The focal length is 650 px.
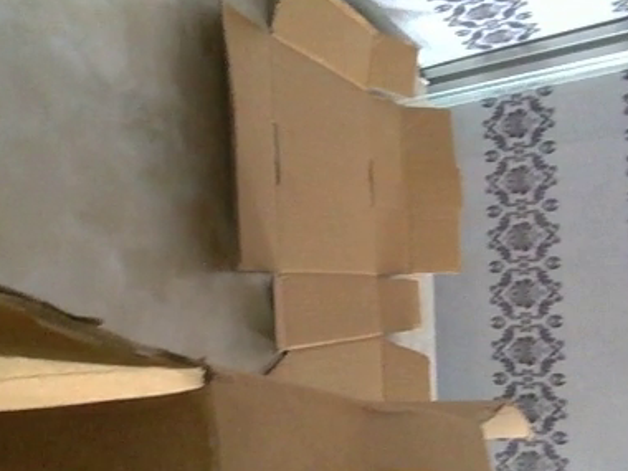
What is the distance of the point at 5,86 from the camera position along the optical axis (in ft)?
0.80

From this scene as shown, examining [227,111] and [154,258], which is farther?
[227,111]

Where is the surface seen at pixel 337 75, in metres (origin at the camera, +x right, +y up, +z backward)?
(0.016, 0.116, -0.494)

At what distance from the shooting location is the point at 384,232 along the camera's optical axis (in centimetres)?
55.8

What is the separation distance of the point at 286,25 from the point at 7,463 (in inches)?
14.90

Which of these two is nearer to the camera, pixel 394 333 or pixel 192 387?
pixel 192 387

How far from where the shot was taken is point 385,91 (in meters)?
0.56

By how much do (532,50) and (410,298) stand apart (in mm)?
301

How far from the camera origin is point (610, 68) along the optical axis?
692 millimetres

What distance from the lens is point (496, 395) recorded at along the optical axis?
70.3cm

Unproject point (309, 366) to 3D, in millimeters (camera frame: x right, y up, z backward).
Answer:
(-3, -86, -424)

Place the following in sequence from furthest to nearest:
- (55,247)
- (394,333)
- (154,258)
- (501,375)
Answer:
(501,375)
(394,333)
(154,258)
(55,247)

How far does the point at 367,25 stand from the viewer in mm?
512

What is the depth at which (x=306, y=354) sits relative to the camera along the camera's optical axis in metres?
0.42

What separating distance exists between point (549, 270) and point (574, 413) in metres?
0.15

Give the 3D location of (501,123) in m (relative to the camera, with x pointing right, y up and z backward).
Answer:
(0.199, 0.118, -0.739)

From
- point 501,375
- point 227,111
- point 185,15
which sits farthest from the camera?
point 501,375

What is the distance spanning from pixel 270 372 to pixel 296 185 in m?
0.12

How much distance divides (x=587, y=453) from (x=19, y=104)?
62.1cm

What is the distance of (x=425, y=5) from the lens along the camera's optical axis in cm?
61.5

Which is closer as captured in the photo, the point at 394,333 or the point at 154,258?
the point at 154,258

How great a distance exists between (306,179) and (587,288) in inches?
14.72

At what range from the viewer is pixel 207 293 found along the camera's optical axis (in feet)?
1.13
